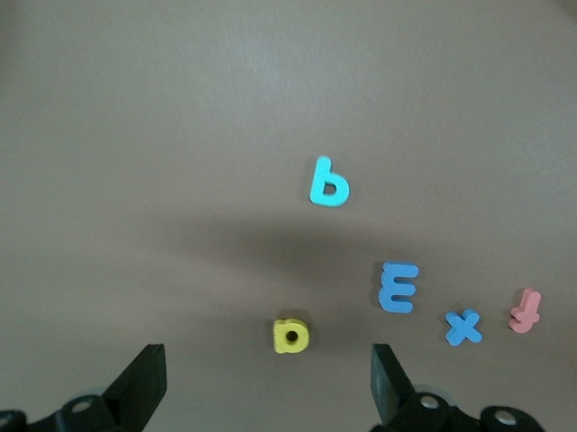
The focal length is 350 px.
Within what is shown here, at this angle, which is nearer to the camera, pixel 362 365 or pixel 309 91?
pixel 309 91

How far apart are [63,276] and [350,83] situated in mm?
239

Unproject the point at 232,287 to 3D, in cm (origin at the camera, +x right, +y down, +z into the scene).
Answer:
(-4.3, 4.9, 25.1)

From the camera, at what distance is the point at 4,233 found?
0.787ft

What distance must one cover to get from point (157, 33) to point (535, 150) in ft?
0.859

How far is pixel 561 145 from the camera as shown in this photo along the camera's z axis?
0.237 meters

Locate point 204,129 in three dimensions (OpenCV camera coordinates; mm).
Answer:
(-58, -60, 230)

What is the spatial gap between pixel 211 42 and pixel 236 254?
140 millimetres

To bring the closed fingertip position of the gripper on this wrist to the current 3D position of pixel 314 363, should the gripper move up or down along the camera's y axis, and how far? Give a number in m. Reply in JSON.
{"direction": "down", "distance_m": 0.046}

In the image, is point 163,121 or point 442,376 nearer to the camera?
point 163,121

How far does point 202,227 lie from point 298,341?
0.355ft

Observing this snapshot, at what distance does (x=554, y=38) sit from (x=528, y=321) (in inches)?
7.63

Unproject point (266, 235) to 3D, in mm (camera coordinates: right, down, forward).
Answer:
(-17, 11, 245)

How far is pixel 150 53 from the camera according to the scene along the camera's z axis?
0.221m

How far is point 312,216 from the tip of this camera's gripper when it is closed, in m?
0.105

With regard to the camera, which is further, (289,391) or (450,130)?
(289,391)

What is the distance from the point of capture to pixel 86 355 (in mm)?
258

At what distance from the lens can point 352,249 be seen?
0.248 meters

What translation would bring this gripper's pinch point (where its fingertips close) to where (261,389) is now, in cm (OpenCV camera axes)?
(-1.2, 6.8, 10.3)

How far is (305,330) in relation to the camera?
25.3 cm

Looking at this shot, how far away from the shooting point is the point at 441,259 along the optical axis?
25.1cm

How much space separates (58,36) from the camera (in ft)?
0.715

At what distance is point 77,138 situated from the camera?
22.9 centimetres

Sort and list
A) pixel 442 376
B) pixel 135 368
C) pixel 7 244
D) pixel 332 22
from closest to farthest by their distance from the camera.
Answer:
pixel 135 368 → pixel 332 22 → pixel 7 244 → pixel 442 376

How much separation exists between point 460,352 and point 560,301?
8.2cm

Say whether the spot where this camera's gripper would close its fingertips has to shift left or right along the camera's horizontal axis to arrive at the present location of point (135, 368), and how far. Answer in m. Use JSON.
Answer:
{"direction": "left", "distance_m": 0.046}

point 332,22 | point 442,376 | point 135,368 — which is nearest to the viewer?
point 135,368
